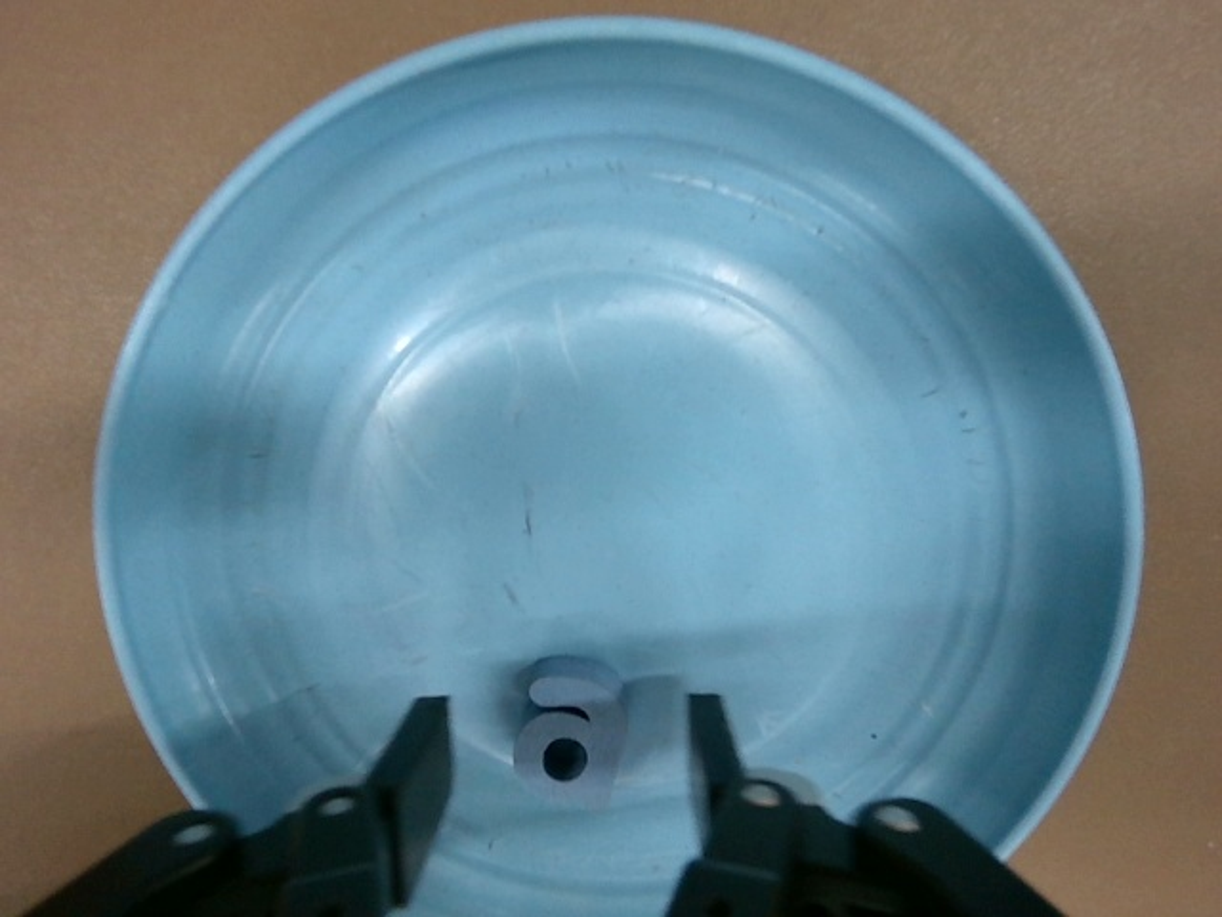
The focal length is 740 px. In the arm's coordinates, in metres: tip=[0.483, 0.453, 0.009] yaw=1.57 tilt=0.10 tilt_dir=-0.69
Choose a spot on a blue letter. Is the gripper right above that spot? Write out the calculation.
Blue letter: pixel (569, 719)
Going straight down, the gripper lands at: (566, 730)
Offset right in the image ≈ 0.001 m
Offset up in the image ≈ 0.003 m
Image right, in the arm's axes = (cos(yaw), sin(yaw)) = (cos(1.57), sin(1.57)) = (0.001, 1.000)
Image up, in the arm's axes = (-sin(yaw), cos(yaw)) = (-1.000, 0.001)
Move = offset right · image right + offset up · image up = 0.001 · (0.001, 1.000) + 0.003 · (-1.000, 0.001) = (-0.003, 0.001) m
Target = tip + move = (0.483, 0.453) + (-0.003, 0.001) = (0.480, 0.454) m
Distance to move = √((-0.003)² + 0.001²) = 0.003 m
Lined up (within 0.02 m)? 0.003 < 0.02, so yes
